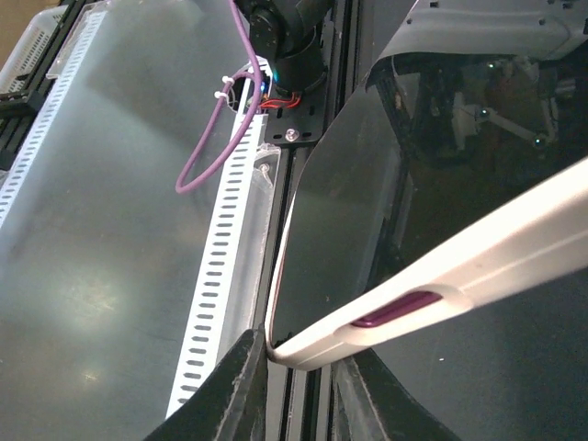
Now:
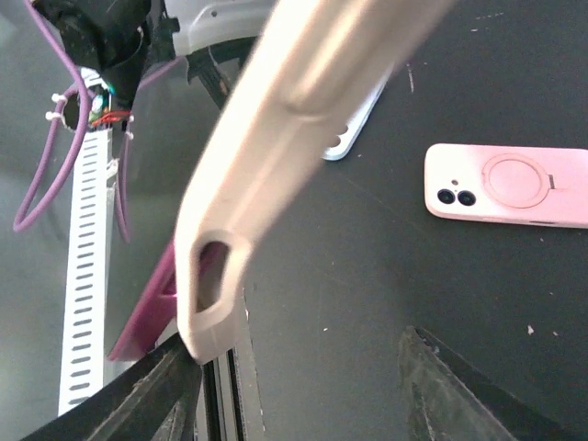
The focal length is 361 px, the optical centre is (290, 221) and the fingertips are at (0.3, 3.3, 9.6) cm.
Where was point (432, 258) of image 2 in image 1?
out of view
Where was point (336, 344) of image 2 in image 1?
[451, 378]
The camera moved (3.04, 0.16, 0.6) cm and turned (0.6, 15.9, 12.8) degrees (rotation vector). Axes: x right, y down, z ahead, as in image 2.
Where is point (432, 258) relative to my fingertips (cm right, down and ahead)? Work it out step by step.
Same point in image 1: out of view, so can't triangulate
Depth by eye ≈ 31.3 cm
Right of the camera = (x - centre x) * depth / focal length = (432 - 290) * 31.3 / 361 = 12.3 cm
Down from the camera = (y - centre y) * depth / focal length = (258 - 221) * 31.3 / 361 = 3.2 cm
From the fingertips = (right, down, depth) - fingertips = (12.3, 3.2, 31.3) - (0.3, 3.3, 9.6) = (12.0, -0.1, 21.7) cm
Would the fingertips close on that exact spot? no
